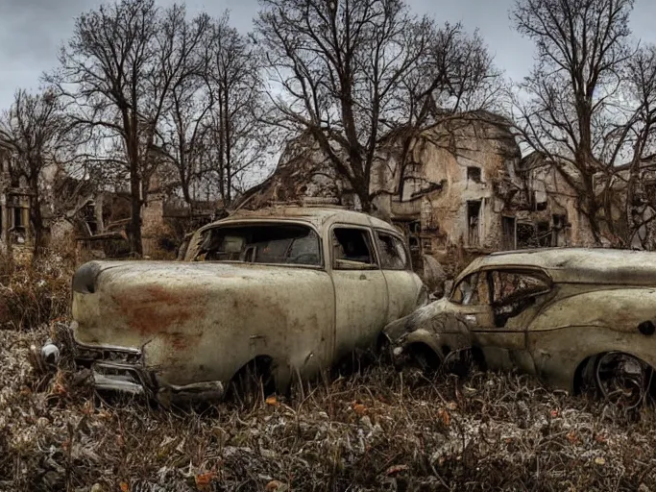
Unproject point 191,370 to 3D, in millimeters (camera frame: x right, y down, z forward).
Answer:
(-968, 885, 5585)

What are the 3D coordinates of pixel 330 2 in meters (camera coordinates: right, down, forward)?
(0.03, -6.00, 19.92)

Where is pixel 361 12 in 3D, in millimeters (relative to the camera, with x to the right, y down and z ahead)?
(782, -5770, 20057)

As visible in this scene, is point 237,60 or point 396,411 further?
point 237,60

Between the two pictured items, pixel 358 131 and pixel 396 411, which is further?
pixel 358 131

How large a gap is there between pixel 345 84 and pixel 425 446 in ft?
52.3

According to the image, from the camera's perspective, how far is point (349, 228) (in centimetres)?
753

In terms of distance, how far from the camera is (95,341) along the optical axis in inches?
230

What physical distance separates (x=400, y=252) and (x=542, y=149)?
12754 mm

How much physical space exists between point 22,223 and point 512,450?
29.6 m

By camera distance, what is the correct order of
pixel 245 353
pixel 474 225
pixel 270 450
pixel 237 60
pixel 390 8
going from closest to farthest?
pixel 270 450
pixel 245 353
pixel 390 8
pixel 237 60
pixel 474 225

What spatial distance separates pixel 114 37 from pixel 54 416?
19.0m

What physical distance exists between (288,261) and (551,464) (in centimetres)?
279

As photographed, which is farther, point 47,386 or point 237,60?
point 237,60

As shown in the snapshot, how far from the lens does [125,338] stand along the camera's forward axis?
5.69 meters

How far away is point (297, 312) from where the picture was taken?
6.17 metres

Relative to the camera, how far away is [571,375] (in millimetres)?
6648

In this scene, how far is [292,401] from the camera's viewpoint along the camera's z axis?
5978mm

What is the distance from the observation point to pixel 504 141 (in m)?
32.8

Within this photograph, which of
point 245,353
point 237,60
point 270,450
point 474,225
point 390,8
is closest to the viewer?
point 270,450

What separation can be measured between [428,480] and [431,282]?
12.5 metres

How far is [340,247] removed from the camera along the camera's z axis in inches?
294

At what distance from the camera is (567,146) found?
801 inches
